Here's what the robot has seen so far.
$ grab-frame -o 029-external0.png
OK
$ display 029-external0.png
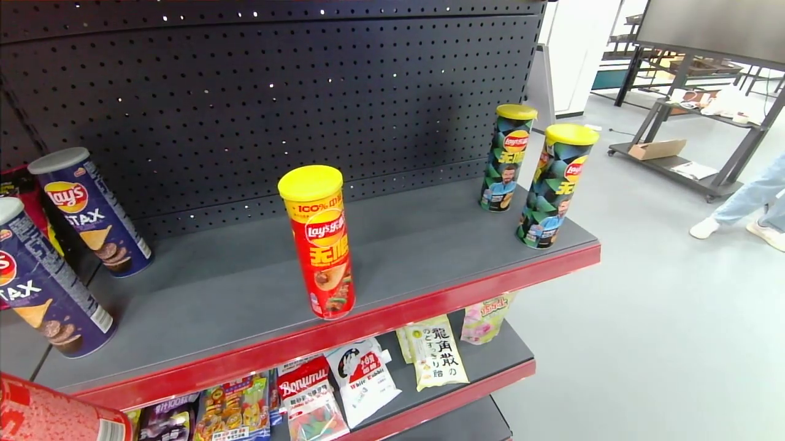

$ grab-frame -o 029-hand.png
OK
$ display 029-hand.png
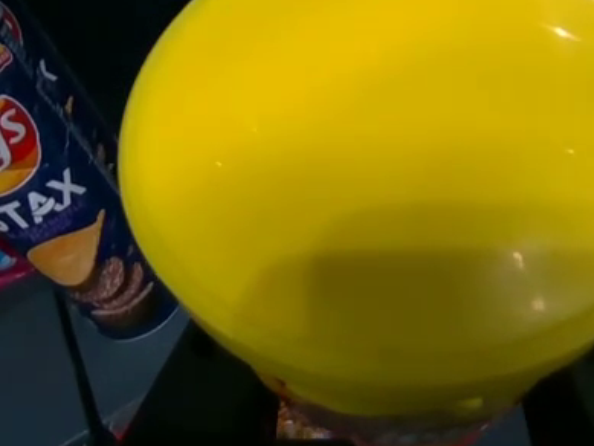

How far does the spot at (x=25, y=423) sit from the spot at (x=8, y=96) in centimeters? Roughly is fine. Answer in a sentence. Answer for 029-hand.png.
It comes to 21 centimeters.
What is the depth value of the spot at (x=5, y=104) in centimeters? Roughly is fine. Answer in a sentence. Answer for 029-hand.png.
I'd say 22 centimeters.
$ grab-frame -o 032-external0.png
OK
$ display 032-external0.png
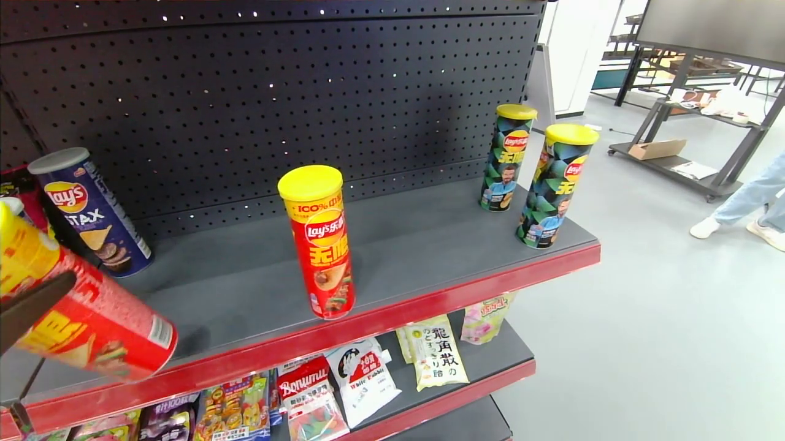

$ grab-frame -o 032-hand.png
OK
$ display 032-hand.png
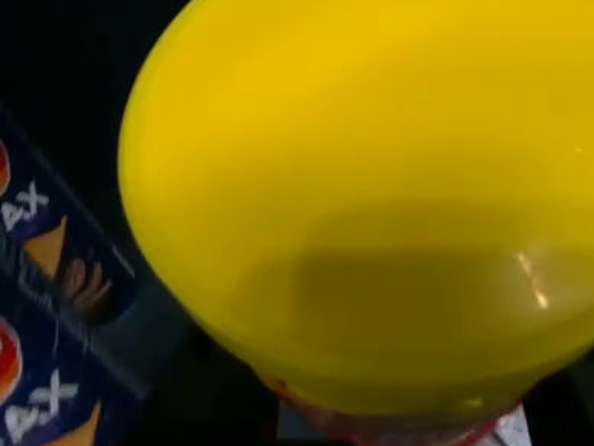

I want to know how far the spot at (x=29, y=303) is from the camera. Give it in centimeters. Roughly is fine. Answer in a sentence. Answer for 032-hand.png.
It's about 19 centimeters away.
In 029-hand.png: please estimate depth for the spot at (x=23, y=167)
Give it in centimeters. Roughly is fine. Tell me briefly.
24 centimeters, roughly.
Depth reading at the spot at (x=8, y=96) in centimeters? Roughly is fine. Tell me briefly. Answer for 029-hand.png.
Around 23 centimeters.
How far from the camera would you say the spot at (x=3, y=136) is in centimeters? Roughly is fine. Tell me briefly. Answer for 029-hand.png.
Estimated at 23 centimeters.
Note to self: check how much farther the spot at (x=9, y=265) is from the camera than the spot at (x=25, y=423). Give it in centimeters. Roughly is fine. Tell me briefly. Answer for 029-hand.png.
Close to 8 centimeters.
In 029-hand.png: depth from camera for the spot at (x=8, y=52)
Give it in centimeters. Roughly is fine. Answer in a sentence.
The depth is 23 centimeters.
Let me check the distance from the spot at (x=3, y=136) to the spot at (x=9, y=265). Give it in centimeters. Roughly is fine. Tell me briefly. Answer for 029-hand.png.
About 21 centimeters, straight-line.
